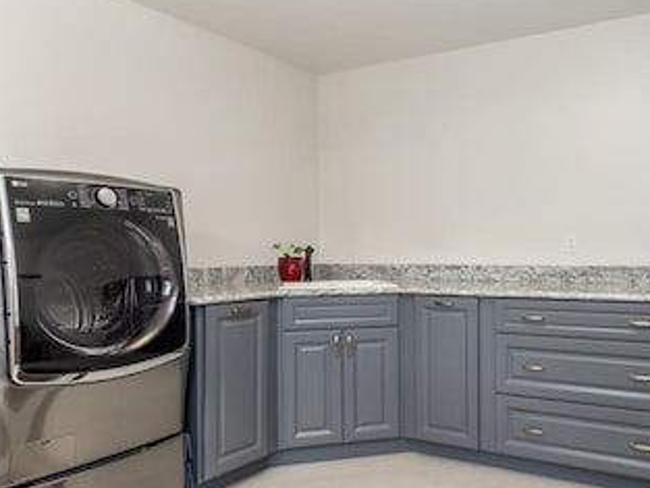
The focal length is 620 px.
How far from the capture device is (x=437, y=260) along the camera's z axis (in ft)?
13.1

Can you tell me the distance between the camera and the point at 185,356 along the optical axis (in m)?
2.82

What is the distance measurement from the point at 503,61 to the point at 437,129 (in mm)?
595

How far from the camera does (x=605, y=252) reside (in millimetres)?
3289

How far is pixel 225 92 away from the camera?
392 cm

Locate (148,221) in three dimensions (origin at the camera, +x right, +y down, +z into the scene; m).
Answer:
(-0.66, -0.08, 2.59)

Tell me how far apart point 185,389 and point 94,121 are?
138cm

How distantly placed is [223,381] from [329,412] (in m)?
0.63

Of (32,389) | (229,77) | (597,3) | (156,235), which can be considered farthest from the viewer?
(229,77)

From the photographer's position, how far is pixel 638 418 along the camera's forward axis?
256cm

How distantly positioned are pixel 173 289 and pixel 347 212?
6.42ft

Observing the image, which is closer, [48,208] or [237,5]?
[48,208]

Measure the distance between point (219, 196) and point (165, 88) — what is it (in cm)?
64

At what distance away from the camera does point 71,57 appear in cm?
323

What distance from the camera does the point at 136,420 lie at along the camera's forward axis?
8.32ft

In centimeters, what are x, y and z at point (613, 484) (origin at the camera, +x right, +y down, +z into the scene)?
(136, 114, 267)

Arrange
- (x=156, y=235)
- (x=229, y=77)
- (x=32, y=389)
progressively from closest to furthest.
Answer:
(x=32, y=389), (x=156, y=235), (x=229, y=77)

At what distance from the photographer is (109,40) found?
338 centimetres

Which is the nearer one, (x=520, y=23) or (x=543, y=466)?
(x=543, y=466)

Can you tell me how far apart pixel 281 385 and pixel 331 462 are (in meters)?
0.51

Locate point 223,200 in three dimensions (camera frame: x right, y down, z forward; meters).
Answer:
(-0.57, -0.25, 3.86)

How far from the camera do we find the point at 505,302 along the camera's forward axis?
118 inches
